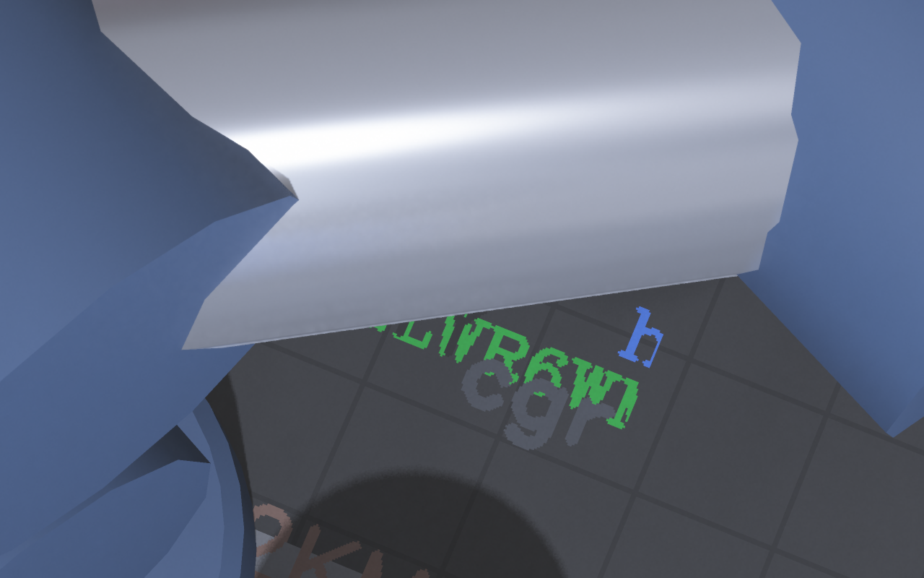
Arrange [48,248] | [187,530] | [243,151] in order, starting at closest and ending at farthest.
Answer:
[48,248], [243,151], [187,530]

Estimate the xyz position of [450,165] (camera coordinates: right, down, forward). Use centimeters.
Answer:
(-0.2, -1.9, 43.8)

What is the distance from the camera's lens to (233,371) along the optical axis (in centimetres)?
68.0

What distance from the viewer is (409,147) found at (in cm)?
43.6

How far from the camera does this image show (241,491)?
2.110 ft

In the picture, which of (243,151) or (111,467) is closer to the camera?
(243,151)

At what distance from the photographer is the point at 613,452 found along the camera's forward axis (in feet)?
2.204

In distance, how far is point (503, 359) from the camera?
26.71 inches

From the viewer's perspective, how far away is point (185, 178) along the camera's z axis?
41.4 cm

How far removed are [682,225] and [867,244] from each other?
0.029 metres

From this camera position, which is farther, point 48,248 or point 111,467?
point 111,467

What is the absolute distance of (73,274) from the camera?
0.401m

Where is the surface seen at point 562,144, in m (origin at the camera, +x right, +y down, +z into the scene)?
(0.015, -0.022, 0.441)

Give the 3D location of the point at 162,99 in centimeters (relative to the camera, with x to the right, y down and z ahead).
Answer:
(-4.4, -2.8, 42.5)

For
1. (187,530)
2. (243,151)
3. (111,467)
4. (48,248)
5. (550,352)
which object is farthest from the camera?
(550,352)

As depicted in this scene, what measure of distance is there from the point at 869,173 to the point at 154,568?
0.242m

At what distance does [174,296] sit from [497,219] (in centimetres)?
5.3

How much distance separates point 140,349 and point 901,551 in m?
0.279

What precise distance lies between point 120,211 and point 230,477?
0.239 meters

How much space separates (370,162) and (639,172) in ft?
0.141

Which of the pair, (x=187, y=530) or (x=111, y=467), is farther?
(x=187, y=530)

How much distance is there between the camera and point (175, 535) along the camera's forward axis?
0.546 m

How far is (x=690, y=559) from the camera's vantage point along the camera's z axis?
665mm
